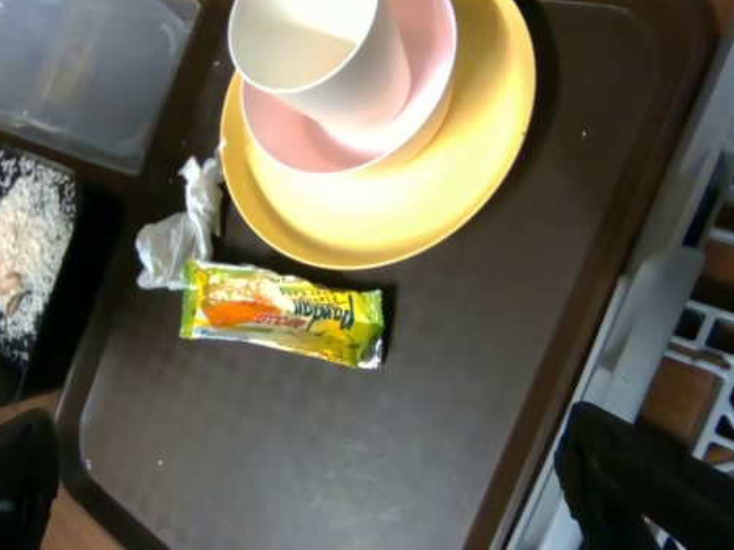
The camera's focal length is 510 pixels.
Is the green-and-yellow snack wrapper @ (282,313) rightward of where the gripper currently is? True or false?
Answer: false
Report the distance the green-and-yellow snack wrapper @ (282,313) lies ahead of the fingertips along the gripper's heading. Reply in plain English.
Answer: Depth-wise, along the approach, the green-and-yellow snack wrapper @ (282,313) lies in front of the fingers by 19.2 cm.
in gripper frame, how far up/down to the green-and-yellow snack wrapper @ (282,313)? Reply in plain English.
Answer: In the end effector's frame, the vertical correction needed to align with the green-and-yellow snack wrapper @ (282,313) is 8.1 cm down.
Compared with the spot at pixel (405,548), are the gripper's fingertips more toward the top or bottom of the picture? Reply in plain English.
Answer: The gripper's fingertips are closer to the top edge than the spot at pixel (405,548).
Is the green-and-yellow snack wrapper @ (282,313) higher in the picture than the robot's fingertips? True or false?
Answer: True.
